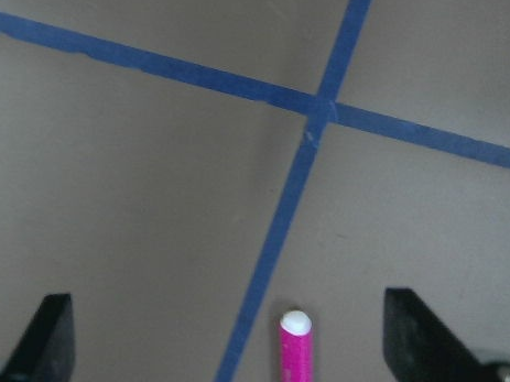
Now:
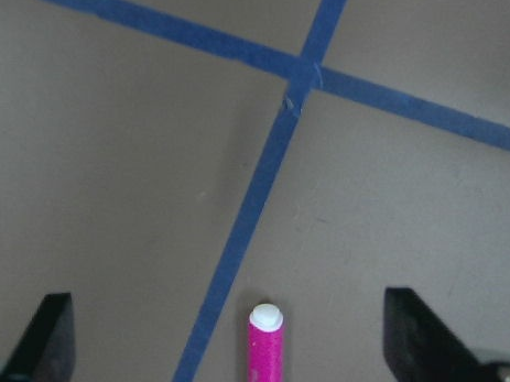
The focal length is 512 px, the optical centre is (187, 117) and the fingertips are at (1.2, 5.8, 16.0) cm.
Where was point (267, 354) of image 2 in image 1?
[298, 356]
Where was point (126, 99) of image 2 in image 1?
[166, 138]
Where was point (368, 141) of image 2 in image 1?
[380, 165]
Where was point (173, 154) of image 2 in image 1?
[209, 183]
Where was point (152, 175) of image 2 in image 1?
[191, 202]
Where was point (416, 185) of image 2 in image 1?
[425, 202]
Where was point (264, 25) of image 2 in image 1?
[284, 70]
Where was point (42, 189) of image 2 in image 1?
[96, 218]
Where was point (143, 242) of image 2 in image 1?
[185, 260]
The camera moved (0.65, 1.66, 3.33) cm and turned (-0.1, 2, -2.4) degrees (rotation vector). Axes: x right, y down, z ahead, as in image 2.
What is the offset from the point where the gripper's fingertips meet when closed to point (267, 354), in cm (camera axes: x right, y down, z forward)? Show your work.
Match in image 1: (298, 356)
Lens distortion: small
Corrected for the turn = (298, 356) rotated by (0.1, -2, 2.4) degrees = (269, 357)
Disparity in y = 357 − 354 = 3 px, too small to triangulate
Depth by eye ≈ 23.3 cm
Right of the camera = (x − centre x) × depth / focal length = (267 − 187) × 23.3 / 512 = 3.6 cm
Down from the camera = (y − centre y) × depth / focal length = (354 − 117) × 23.3 / 512 = 10.8 cm
Offset = (right, down, depth) − fingertips = (3.6, 10.8, 23.3) − (1.2, 5.8, 16.0) = (2.4, 5.0, 7.3) cm
Between the fingers? no
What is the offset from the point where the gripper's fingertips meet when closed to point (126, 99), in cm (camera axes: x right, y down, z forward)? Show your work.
Match in image 1: (166, 138)
Lens distortion: small
Corrected for the turn = (166, 138) rotated by (0.1, -2, 2.4) degrees = (147, 136)
Disparity in y = 136 − 99 = 37 px
Pixels from centre = 136 − 117 = 19 px
Depth = (focal length × move down − pixels from centre × move ahead) / disparity = (512 × 1.66 − 19 × 3.33) / 37 = (849.92 − 63.27) / 37 = 786.65 / 37 = 21.3 cm
Right of the camera = (x − centre x) × depth / focal length = (126 − 187) × 21.3 / 512 = -2.5 cm
Down from the camera = (y − centre y) × depth / focal length = (99 − 117) × 21.3 / 512 = -0.7 cm
Offset = (right, down, depth) − fingertips = (-2.5, -0.7, 21.3) − (1.2, 5.8, 16.0) = (-3.7, -6.5, 5.3) cm
Between the fingers? no
